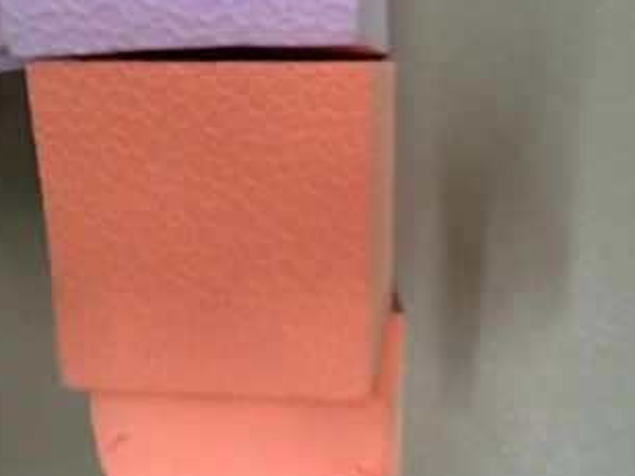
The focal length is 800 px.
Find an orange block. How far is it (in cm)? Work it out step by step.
Pixel: (217, 194)
Opposite edges: (211, 60), (211, 394)
Apparent size = 394 - 60 = 334 px
Physical size ~ 5.8 cm
Depth = focal length * physical size / apparent size = 800 * 5.8 / 334 = 13.9 cm
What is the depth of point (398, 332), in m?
0.19
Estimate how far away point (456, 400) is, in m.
0.21
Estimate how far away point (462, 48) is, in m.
0.18
